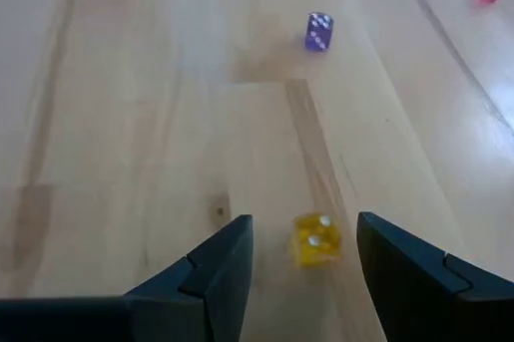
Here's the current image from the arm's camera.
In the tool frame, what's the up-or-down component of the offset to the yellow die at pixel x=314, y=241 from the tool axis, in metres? Viewed through the wrist-mounted camera, the yellow die at pixel x=314, y=241 is displaced vertically from the gripper's boresight by 0.005 m down.
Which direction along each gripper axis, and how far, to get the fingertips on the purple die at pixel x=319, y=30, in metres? Getting the fingertips onto the purple die at pixel x=319, y=30 requires moving 0.010 m to the right, 0.068 m up and 0.091 m forward.
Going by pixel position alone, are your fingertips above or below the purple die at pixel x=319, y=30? In the picture, the fingertips are below the purple die at pixel x=319, y=30.
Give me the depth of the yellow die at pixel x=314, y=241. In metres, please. The z-distance from the camera to the yellow die at pixel x=314, y=241 is 0.113 m.
